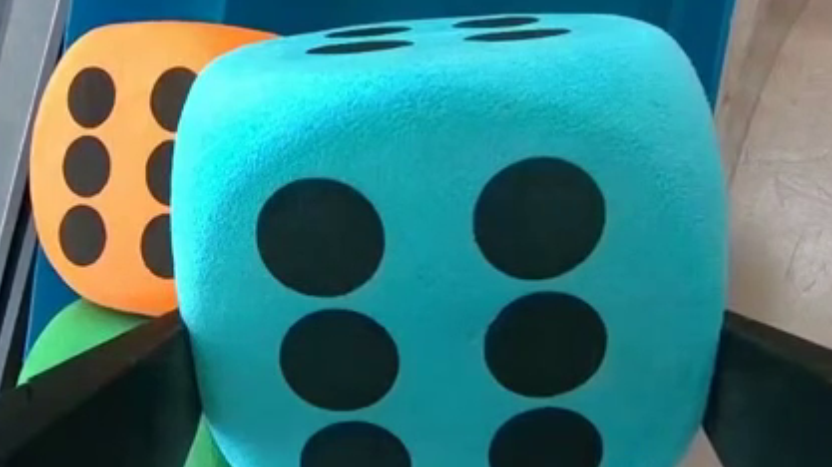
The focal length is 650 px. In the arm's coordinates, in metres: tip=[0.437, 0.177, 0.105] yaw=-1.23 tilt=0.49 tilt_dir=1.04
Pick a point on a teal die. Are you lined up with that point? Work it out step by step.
Teal die: pixel (449, 280)
Where the gripper would land: (450, 326)
Offset right in the picture ≈ 0.006 m
Offset up in the picture ≈ 0.010 m
Picture right, in the arm's axes = (cos(yaw), sin(yaw)) = (cos(-1.23), sin(-1.23)) = (0.334, -0.942)
Picture up, in the arm's axes = (-sin(yaw), cos(yaw)) = (0.942, 0.334)
Move = offset right × picture right + offset up × picture up = 0.006 × (0.334, -0.942) + 0.010 × (0.942, 0.334) = (0.011, -0.002) m
Goal = tip + move = (0.437, 0.177) + (0.011, -0.002) = (0.448, 0.175) m
Length of the move = √(0.011² + (-0.002)²) = 0.011 m
Lined up (within 0.02 m)? 0.011 < 0.02, so yes
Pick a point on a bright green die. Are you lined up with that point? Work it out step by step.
Bright green die: pixel (76, 328)
Where the gripper would land: (450, 326)
Offset right in the picture ≈ -0.116 m
Offset up in the picture ≈ -0.011 m
Picture right, in the arm's axes = (cos(yaw), sin(yaw)) = (cos(-1.23), sin(-1.23)) = (0.334, -0.942)
Picture up, in the arm's axes = (-sin(yaw), cos(yaw)) = (0.942, 0.334)
Move = offset right × picture right + offset up × picture up = -0.116 × (0.334, -0.942) + (-0.011) × (0.942, 0.334) = (-0.049, 0.106) m
Goal = tip + move = (0.437, 0.177) + (-0.049, 0.106) = (0.388, 0.283) m
Length of the move = √((-0.049)² + 0.106²) = 0.117 m
Lined up (within 0.02 m)? 0.117 ≥ 0.02, so no
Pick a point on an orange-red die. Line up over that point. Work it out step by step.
Orange-red die: pixel (116, 158)
Where the gripper would land: (450, 326)
Offset right in the picture ≈ -0.099 m
Offset up in the picture ≈ 0.036 m
Picture right, in the arm's axes = (cos(yaw), sin(yaw)) = (cos(-1.23), sin(-1.23)) = (0.334, -0.942)
Picture up, in the arm's axes = (-sin(yaw), cos(yaw)) = (0.942, 0.334)
Move = offset right × picture right + offset up × picture up = -0.099 × (0.334, -0.942) + 0.036 × (0.942, 0.334) = (0.001, 0.105) m
Goal = tip + move = (0.437, 0.177) + (0.001, 0.105) = (0.438, 0.282) m
Length of the move = √(0.001² + 0.105²) = 0.105 m
Lined up already (within 0.02 m)? 0.105 ≥ 0.02, so no
